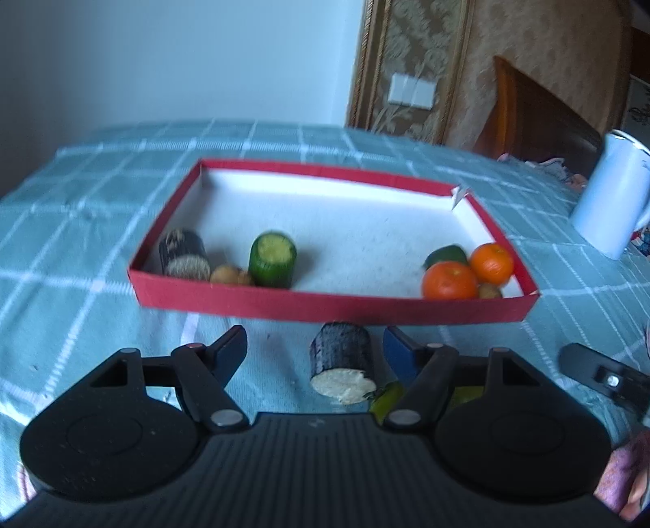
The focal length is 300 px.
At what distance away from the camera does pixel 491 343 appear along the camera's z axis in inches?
7.78

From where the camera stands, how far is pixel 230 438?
53 mm

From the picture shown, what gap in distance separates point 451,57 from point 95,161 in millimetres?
1005

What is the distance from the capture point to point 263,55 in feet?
2.17

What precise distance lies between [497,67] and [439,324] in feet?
3.90

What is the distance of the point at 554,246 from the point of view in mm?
345

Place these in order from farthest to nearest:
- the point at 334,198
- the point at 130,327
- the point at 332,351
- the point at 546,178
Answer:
the point at 546,178 > the point at 334,198 > the point at 130,327 > the point at 332,351

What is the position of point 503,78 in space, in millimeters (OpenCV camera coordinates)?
(712, -680, 837)

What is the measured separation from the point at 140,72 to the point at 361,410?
84.1 cm

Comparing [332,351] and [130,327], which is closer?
[332,351]

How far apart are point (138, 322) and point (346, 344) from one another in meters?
0.14

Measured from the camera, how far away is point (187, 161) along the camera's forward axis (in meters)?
0.38

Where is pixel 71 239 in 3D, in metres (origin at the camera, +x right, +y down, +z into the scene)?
(-0.237, -0.018, 0.222)

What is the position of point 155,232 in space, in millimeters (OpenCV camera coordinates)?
(-119, -19, 202)

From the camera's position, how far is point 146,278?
16.1 cm

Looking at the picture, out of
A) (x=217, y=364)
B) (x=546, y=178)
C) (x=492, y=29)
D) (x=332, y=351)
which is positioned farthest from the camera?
(x=492, y=29)

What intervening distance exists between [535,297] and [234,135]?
1.626ft

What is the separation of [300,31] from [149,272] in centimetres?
77.2

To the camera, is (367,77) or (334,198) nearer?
(334,198)

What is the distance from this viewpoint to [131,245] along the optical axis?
0.758ft

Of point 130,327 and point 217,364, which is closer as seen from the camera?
point 217,364

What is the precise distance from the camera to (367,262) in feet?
0.83

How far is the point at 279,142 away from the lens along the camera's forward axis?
472 millimetres
